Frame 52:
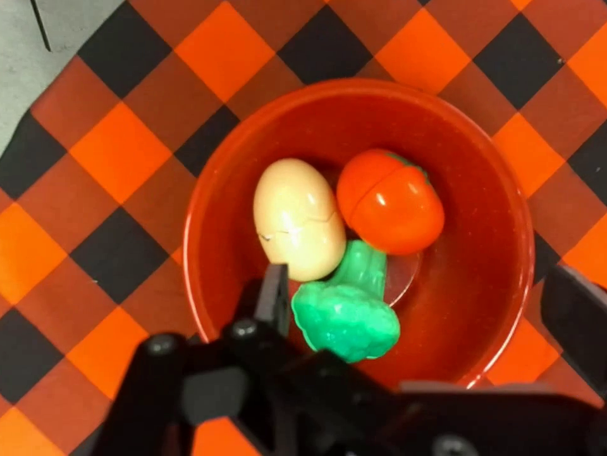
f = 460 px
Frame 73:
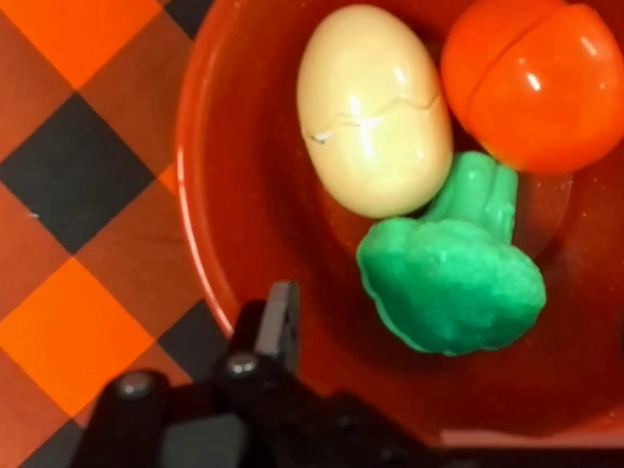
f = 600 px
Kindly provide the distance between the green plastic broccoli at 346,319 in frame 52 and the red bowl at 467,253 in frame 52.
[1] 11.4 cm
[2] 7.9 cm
[2]
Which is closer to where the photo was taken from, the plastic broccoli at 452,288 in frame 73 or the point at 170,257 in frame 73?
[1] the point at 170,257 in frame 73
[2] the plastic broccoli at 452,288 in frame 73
[2]
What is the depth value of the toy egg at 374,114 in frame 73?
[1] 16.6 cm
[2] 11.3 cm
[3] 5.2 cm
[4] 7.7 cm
[1]
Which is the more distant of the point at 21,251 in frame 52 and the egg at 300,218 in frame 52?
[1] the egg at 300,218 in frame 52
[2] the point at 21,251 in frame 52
[2]
